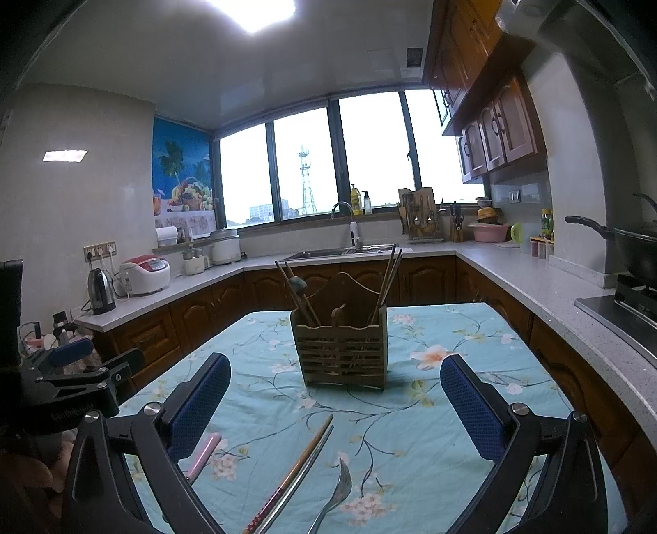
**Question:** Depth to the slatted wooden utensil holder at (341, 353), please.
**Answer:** 38.9 cm

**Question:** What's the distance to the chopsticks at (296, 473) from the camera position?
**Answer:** 23.0 cm

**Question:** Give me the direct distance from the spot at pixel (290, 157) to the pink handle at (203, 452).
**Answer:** 248.6 cm

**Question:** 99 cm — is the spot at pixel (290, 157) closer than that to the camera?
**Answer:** no

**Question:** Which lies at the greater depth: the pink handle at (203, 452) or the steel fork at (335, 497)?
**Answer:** the pink handle

